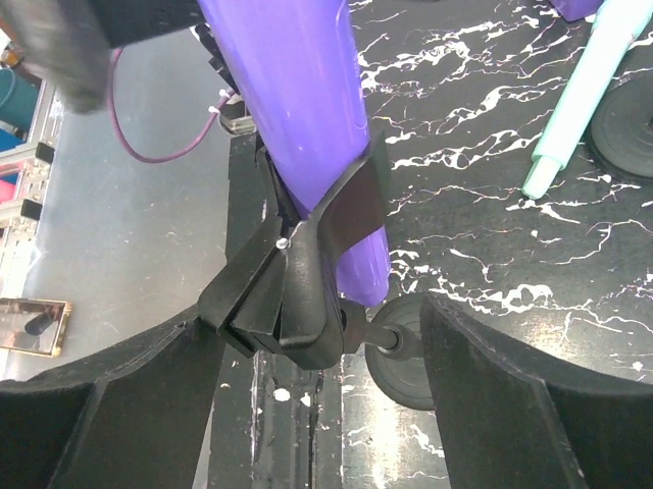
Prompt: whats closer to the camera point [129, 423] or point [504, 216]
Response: point [129, 423]

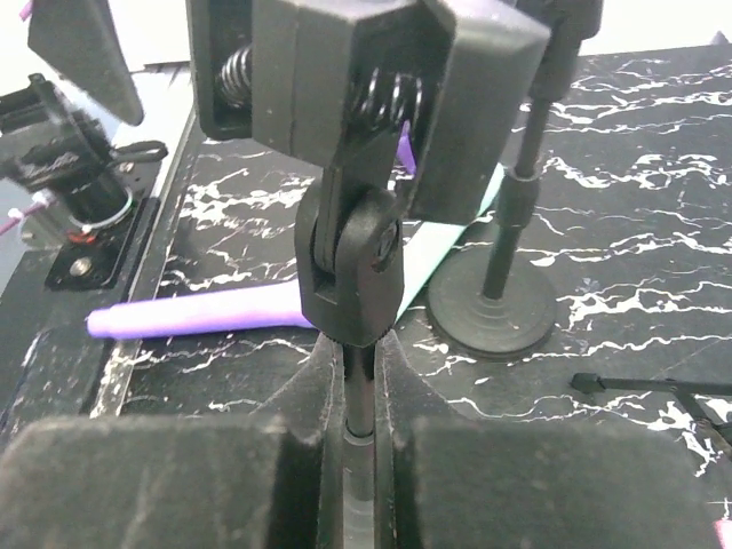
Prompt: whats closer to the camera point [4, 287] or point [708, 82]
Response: point [4, 287]

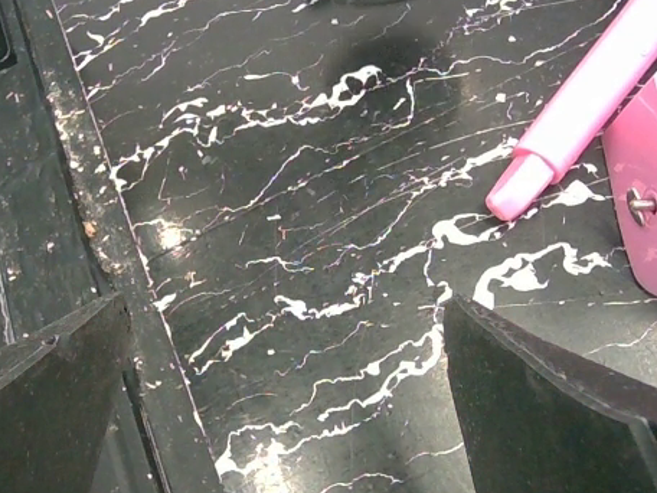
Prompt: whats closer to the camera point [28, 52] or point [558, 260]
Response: point [558, 260]

